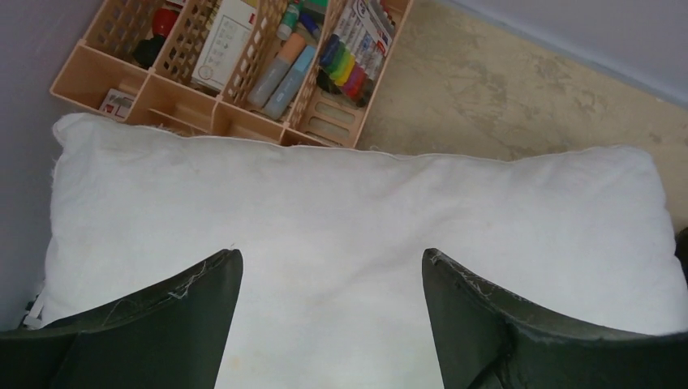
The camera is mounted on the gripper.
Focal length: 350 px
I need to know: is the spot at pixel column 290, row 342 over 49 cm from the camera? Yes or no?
No.
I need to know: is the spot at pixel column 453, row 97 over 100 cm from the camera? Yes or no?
No.
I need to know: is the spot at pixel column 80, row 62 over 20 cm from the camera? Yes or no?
Yes.
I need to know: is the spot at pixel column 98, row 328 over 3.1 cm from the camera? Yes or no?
Yes.
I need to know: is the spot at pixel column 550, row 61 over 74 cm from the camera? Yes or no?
No.
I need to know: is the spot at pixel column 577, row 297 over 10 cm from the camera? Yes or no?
Yes.
